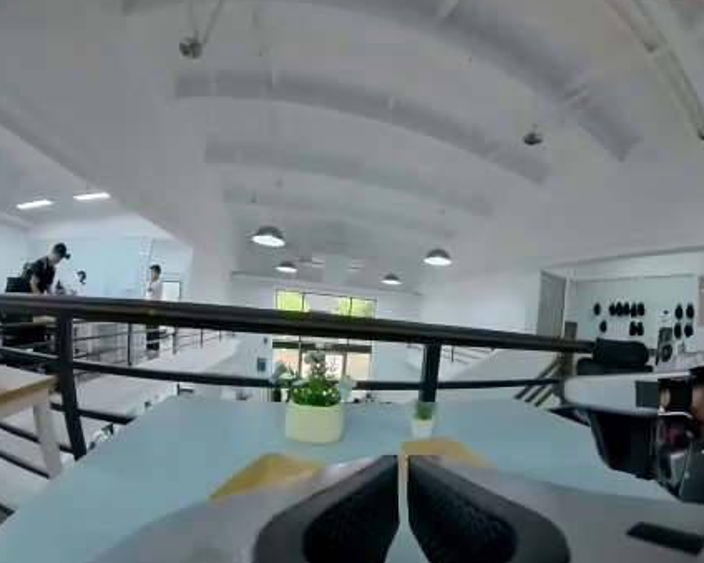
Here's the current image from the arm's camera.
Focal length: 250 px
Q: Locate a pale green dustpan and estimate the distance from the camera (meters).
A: Can't see any pale green dustpan.
